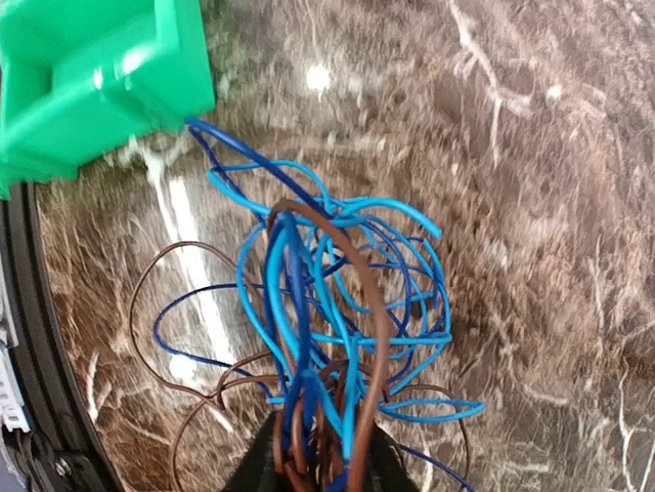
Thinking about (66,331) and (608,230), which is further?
(66,331)

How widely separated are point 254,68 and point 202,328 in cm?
16.1

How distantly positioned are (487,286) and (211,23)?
24.6 cm

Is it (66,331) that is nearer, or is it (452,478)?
(452,478)

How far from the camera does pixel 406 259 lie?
18.7cm

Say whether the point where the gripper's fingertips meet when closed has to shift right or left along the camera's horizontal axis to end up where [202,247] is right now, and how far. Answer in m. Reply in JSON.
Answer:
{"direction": "left", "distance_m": 0.067}

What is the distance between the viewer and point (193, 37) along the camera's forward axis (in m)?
0.17

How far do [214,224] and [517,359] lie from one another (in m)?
0.20

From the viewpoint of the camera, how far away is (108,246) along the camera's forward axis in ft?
0.66

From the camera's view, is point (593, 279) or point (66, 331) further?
point (66, 331)

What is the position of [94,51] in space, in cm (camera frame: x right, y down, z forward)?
(-17.2, -15.0, 20.4)

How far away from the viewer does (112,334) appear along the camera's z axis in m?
0.20

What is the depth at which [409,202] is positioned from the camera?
188 millimetres

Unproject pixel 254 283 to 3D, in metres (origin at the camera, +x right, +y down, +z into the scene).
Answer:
(-0.035, 0.020, 0.192)

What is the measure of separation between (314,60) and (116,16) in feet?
0.51

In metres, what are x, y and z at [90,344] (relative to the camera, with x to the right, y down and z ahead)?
(-0.155, 0.067, 0.199)

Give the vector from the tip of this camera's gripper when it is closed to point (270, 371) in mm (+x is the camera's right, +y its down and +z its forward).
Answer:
(-27, 19, 97)

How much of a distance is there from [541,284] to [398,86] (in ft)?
0.48

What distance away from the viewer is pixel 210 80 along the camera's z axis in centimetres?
19.1

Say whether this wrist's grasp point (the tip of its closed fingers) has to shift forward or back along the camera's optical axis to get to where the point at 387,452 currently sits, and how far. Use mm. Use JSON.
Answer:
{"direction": "back", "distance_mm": 24}

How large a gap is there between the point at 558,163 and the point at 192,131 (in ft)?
0.75

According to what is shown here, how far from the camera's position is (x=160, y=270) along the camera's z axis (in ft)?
0.65

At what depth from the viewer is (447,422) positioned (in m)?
0.18

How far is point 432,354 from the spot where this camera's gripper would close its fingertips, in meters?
0.11

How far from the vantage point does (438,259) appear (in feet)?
0.61
